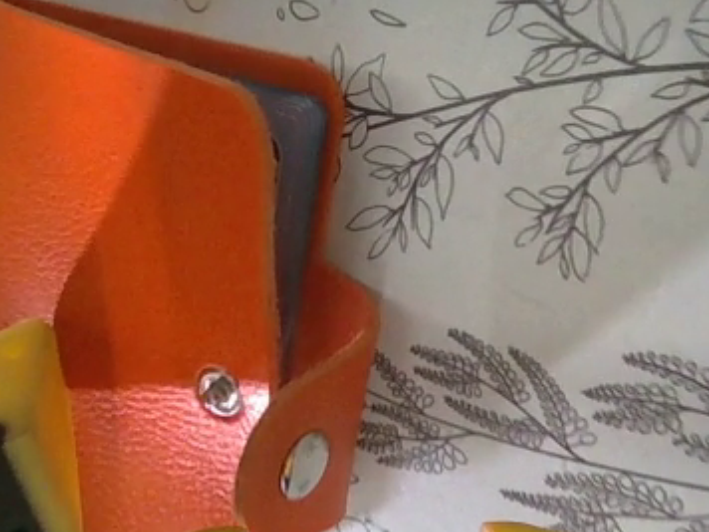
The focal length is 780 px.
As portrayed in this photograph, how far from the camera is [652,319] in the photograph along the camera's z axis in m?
0.103

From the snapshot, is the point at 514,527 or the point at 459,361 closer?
the point at 514,527

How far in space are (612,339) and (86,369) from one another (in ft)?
0.280

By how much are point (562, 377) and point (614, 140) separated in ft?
0.112

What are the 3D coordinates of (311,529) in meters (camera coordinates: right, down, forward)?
(-0.007, 0.041, 0.122)

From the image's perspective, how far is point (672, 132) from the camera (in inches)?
3.83

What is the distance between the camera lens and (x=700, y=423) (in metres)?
0.103

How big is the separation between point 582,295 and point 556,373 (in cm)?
1.2

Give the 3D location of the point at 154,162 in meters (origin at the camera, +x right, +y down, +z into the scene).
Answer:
(-0.029, -0.015, 0.111)

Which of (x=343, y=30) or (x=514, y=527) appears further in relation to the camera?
(x=343, y=30)

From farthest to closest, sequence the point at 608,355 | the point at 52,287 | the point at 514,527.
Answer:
the point at 52,287, the point at 608,355, the point at 514,527

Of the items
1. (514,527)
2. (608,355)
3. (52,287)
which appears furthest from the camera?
(52,287)

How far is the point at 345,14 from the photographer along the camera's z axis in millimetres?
114

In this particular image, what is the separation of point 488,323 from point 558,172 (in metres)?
0.024

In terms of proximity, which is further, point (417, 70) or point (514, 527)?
point (417, 70)

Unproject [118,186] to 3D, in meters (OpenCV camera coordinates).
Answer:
(-0.036, -0.012, 0.117)

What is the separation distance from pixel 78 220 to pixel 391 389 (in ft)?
0.188

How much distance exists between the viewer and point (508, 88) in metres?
0.106

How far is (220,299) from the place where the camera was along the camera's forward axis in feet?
0.360

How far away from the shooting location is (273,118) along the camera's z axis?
110 millimetres

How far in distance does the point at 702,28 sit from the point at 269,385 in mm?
72

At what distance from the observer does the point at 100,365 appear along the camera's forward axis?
0.426 ft

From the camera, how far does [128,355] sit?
125 mm
